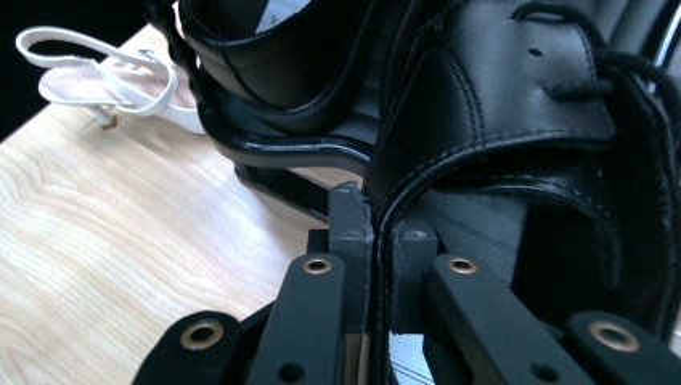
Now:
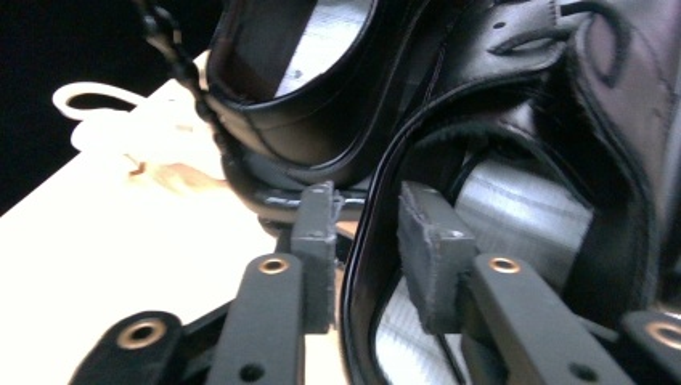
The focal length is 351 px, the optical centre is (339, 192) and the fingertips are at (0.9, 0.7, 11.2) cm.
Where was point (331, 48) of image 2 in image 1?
out of view
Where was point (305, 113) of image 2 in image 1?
[282, 52]
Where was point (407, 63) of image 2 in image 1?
[380, 10]
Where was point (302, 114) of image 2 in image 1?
[279, 54]
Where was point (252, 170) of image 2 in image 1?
[230, 118]
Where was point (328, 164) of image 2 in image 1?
[303, 108]
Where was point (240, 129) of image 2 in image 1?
[216, 68]
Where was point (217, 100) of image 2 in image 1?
[193, 37]
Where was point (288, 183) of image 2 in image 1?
[264, 129]
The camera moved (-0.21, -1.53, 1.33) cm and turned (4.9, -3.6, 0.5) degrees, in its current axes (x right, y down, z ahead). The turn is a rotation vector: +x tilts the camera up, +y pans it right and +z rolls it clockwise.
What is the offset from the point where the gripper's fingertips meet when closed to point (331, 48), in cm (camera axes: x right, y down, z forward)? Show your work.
Same point in image 1: out of view, so can't triangulate
Estimated depth ≈ 21.4 cm
Right of the camera = (x - centre x) · depth / focal length = (331 - 339) · 21.4 / 351 = -0.5 cm
Down from the camera = (y - centre y) · depth / focal length = (48 - 192) · 21.4 / 351 = -8.8 cm
From the fingertips = (right, down, depth) - fingertips = (-0.5, -8.8, 21.4) - (0.9, 0.7, 11.2) = (-1.4, -9.5, 10.2) cm
Between the fingers? no
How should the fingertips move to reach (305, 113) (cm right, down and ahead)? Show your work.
Same point in image 1: (282, 52)
Lens distortion: small
With the camera's turn undone = (282, 52) rotated by (-4.9, 3.6, -0.5) degrees = (305, 87)
Parallax in y = 87 - 113 = -26 px
Pixels from centre = 87 - 192 = -105 px
Depth = (focal length · move down - pixels from centre · move ahead) / parallax = (351 · (-1.53) - (-105) · 1.33) / (-26) = (-537.03 - (-139.65)) / (-26) = -397.38 / (-26) = 15.3 cm
Right of the camera = (x - centre x) · depth / focal length = (305 - 339) · 15.3 / 351 = -1.5 cm
Down from the camera = (y - centre y) · depth / focal length = (113 - 192) · 15.3 / 351 = -3.4 cm
From the fingertips = (right, down, depth) - fingertips = (-1.5, -3.4, 15.3) - (0.9, 0.7, 11.2) = (-2.4, -4.1, 4.1) cm
Between the fingers? no
